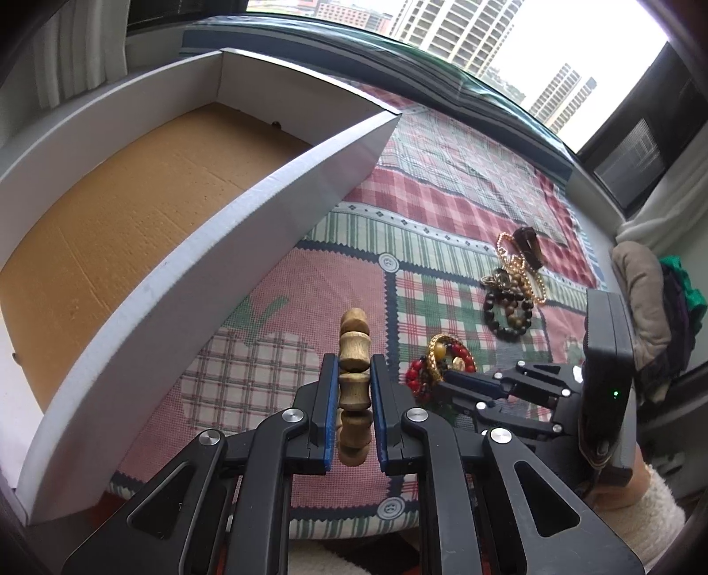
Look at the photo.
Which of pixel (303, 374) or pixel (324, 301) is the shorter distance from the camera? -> pixel (303, 374)
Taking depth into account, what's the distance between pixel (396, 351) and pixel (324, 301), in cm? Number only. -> 7.9
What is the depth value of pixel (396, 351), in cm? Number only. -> 24.0
